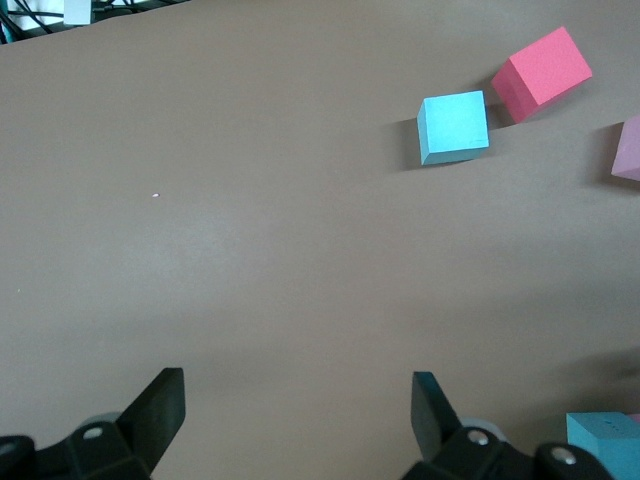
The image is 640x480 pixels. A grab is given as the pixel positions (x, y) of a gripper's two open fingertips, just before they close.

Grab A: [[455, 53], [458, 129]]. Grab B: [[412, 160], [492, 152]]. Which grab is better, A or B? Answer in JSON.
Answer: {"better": "B", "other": "finger_hits_object"}

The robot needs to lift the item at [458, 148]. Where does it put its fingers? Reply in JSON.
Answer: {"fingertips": [[449, 170], [451, 93]]}

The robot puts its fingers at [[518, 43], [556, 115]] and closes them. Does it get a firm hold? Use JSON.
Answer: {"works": true}

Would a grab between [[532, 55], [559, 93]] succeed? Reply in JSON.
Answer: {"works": false, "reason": "too_narrow"}

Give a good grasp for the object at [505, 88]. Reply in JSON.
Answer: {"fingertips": [[515, 49], [560, 108]]}

